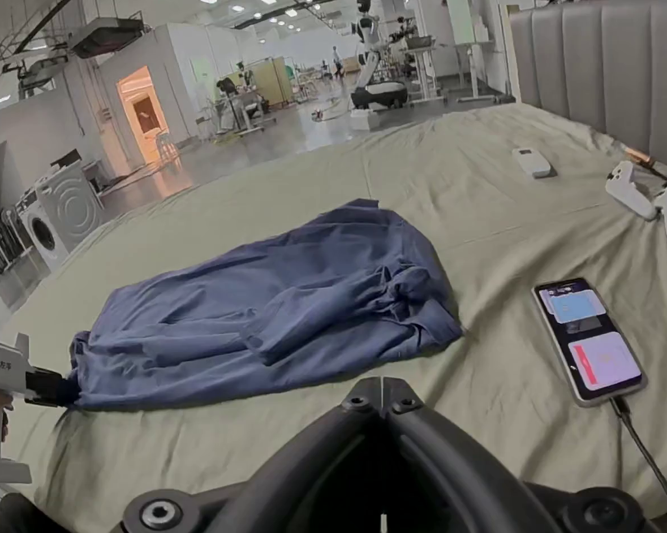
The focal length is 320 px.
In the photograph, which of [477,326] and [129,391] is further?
[129,391]

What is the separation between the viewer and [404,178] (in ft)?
2.126

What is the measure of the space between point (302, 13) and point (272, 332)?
26.652ft

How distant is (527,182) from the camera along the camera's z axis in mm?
491

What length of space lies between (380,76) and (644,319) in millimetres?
4710

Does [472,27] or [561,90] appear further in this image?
[472,27]

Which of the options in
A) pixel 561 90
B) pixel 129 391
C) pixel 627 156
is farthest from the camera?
pixel 561 90

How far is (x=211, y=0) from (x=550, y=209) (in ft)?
28.615

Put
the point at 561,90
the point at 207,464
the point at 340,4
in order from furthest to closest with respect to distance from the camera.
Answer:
the point at 340,4, the point at 561,90, the point at 207,464

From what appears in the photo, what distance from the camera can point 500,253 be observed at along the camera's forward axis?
14.81 inches

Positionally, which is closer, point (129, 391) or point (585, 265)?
point (585, 265)

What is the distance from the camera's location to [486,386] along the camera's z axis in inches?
9.83

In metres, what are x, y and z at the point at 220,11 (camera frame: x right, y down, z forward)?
(-2.960, -5.902, 5.773)

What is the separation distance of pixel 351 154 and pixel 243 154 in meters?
3.682

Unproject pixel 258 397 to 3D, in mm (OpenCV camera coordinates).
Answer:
(-82, 138, 320)

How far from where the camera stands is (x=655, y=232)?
290 mm

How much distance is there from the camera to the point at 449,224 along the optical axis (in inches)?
18.28

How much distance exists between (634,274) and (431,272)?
0.256 m

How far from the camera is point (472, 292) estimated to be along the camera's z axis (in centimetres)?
34.3

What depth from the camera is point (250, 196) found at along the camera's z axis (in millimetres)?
843

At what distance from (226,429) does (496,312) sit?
1.010 feet

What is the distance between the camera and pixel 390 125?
3.028 metres

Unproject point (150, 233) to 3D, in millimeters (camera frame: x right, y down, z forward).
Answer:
(-563, -91, 887)
